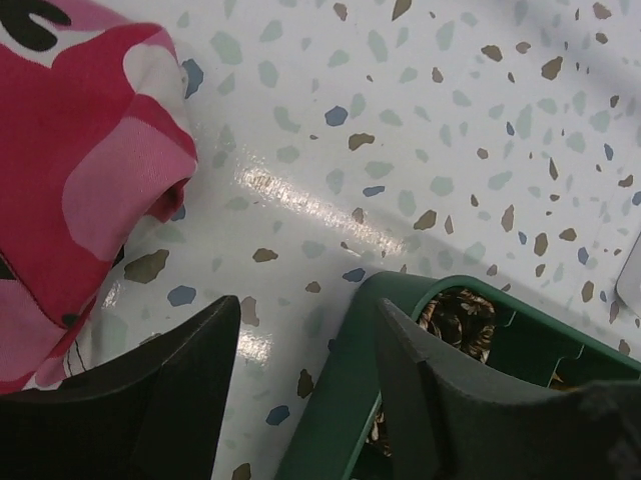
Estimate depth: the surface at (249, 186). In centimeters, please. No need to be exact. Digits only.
24
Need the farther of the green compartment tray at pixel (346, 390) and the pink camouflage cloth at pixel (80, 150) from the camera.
green compartment tray
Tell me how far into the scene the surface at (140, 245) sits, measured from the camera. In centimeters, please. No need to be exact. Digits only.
22
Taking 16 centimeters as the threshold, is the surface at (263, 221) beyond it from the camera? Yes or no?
Yes
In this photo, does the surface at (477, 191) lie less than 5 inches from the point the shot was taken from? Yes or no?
No
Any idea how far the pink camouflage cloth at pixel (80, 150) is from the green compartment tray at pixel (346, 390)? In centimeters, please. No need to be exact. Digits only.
17
